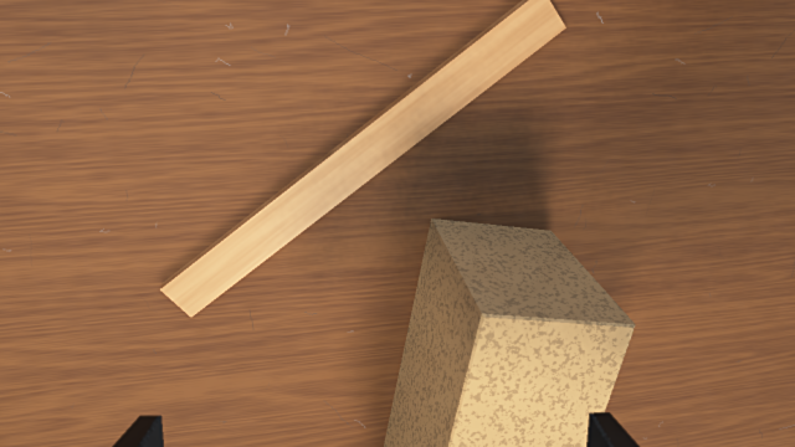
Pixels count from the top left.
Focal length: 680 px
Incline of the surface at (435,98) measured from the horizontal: 0 deg
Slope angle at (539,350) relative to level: 0 deg
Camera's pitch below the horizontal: 65 deg
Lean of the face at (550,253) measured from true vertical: 0 deg
